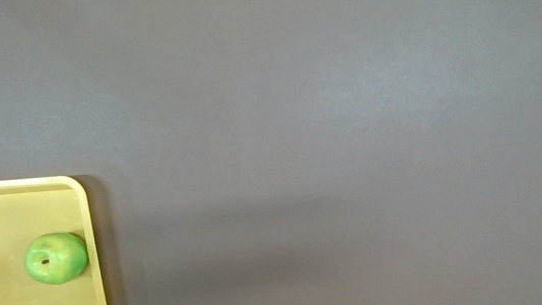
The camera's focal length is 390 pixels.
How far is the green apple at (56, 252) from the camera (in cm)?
59.6
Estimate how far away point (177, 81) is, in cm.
60.5
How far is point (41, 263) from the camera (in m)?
0.590
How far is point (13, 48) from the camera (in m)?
0.604
